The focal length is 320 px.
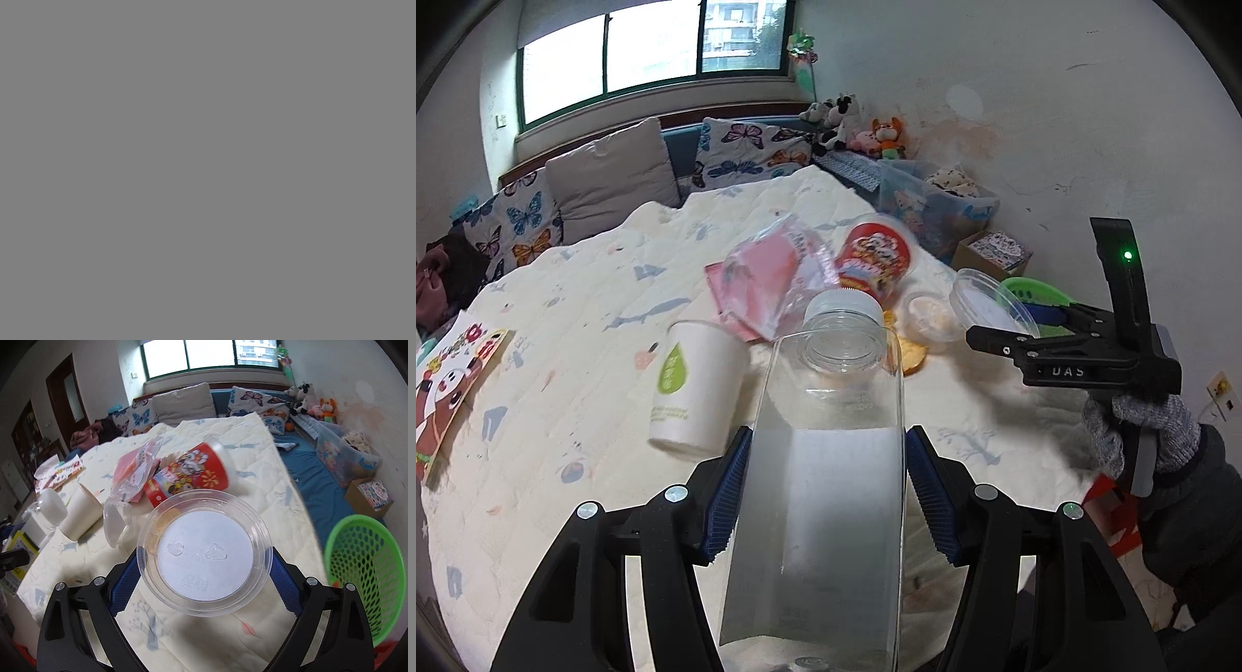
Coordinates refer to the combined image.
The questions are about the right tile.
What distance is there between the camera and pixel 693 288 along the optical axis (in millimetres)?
343

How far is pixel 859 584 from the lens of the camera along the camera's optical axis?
0.256ft

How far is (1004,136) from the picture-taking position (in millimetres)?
854

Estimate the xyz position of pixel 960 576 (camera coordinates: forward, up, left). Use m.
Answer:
(0.163, -0.152, -0.090)

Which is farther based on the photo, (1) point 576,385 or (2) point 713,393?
(1) point 576,385

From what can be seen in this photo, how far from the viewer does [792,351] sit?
0.14m

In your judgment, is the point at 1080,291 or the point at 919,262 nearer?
the point at 919,262

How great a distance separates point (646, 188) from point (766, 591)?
5.108 feet

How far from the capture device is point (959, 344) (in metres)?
0.32

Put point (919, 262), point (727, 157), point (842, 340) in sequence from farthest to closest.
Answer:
point (727, 157)
point (919, 262)
point (842, 340)

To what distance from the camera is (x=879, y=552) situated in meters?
0.08

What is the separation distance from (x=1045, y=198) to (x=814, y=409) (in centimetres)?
119.9

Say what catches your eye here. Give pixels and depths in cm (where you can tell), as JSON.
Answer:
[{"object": "paper cup", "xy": [695, 383], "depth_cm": 18.6}, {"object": "clear bottle", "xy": [829, 455]}, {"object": "pink wrapper", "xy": [767, 279], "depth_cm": 25.6}]

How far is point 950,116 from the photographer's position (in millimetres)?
997

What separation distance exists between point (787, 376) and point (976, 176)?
132.3 cm

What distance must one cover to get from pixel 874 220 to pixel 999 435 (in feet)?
0.82

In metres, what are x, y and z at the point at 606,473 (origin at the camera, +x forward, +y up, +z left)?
(0.189, -0.094, 0.171)

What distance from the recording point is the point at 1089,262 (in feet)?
2.54
